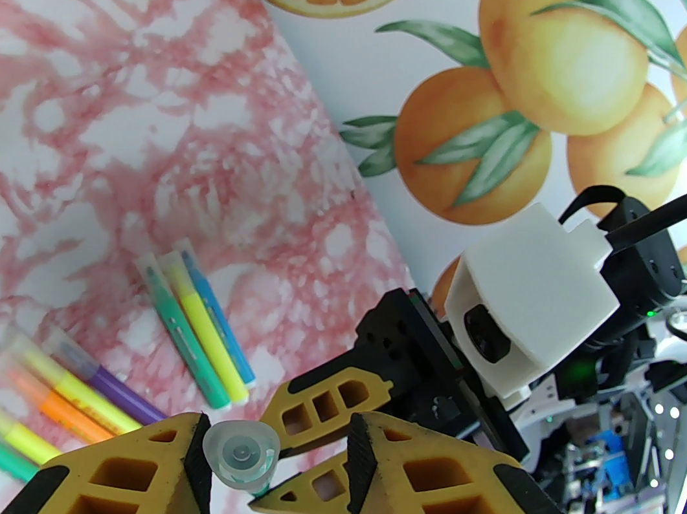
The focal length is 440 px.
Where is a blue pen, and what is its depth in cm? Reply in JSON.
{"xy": [201, 283], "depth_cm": 33.8}
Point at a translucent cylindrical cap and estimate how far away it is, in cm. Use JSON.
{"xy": [241, 451], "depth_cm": 7.8}
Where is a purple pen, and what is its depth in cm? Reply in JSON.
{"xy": [72, 357], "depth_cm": 23.2}
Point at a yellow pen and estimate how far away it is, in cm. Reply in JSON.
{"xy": [173, 265], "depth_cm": 32.3}
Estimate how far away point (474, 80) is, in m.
0.61
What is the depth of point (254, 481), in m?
0.08
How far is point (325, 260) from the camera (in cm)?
52.4
